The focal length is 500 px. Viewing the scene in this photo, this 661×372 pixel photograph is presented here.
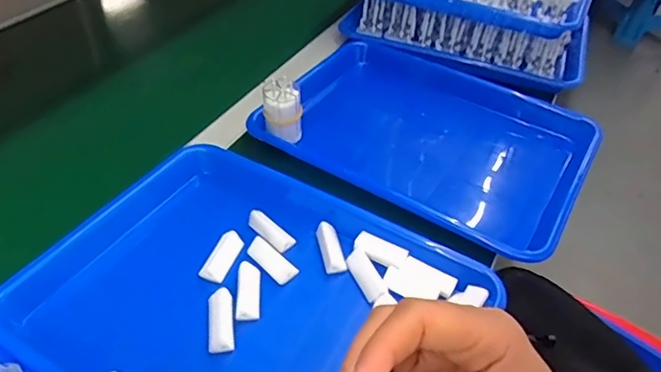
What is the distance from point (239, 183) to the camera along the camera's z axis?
0.489 meters

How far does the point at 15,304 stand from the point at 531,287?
1.966 ft

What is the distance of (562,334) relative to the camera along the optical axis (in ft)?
2.186

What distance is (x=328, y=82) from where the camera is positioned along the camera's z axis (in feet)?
2.373

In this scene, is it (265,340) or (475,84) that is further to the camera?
(475,84)

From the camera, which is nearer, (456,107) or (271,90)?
(271,90)

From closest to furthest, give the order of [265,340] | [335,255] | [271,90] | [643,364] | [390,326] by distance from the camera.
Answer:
[390,326] → [265,340] → [335,255] → [271,90] → [643,364]

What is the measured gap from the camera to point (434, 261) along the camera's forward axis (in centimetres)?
42.6

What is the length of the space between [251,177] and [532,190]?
0.973ft

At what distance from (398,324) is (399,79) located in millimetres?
518

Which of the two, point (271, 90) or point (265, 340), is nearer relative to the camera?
point (265, 340)

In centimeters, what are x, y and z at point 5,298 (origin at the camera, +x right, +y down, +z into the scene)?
(-23.7, 8.2, 36.5)

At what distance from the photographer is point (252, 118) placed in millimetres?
541

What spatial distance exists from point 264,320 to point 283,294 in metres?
0.029

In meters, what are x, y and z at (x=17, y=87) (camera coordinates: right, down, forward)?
(-1.308, -0.410, 2.094)

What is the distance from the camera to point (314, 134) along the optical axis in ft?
2.534

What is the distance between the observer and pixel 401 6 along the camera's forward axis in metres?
0.725

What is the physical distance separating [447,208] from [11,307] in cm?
38.7

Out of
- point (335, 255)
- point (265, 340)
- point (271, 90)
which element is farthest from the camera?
point (271, 90)

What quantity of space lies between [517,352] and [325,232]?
250mm

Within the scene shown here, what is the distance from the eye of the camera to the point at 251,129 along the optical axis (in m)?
0.536

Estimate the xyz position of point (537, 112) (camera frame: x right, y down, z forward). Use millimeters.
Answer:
(249, -89, 601)

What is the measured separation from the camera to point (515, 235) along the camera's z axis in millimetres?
490
